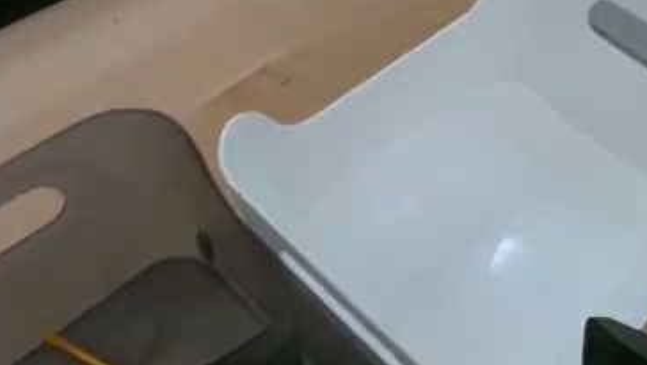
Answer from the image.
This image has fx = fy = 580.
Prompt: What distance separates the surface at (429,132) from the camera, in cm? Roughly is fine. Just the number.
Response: 29

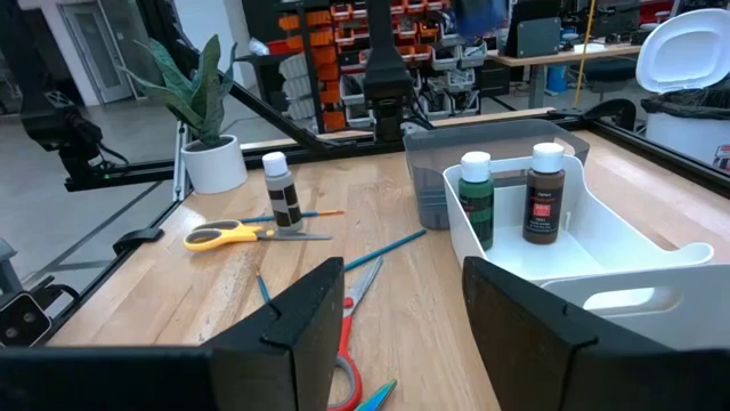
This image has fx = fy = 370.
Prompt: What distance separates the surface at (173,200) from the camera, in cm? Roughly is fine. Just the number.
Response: 61

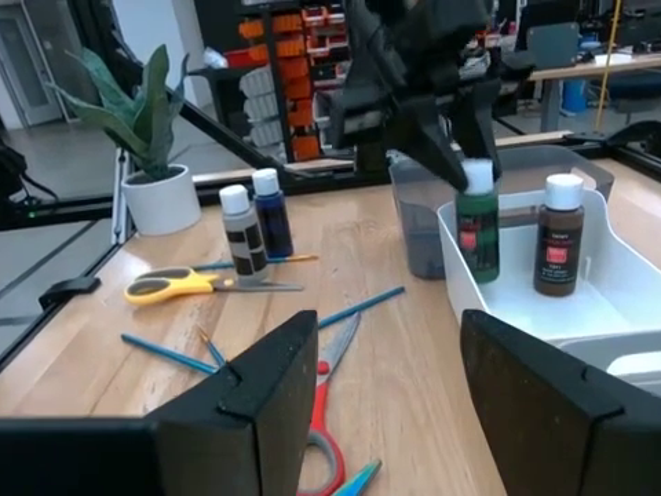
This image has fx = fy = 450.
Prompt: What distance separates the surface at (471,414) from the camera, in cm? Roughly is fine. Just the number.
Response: 28

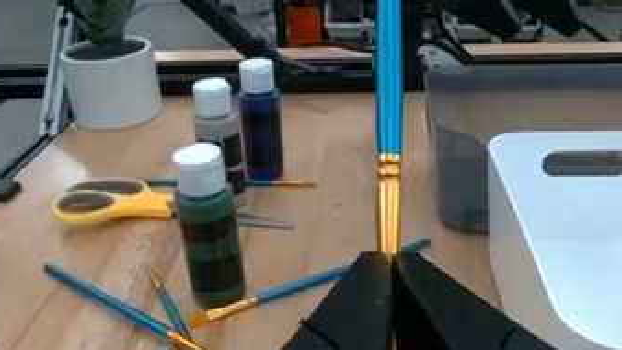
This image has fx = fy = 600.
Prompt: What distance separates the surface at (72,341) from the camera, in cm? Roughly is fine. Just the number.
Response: 35

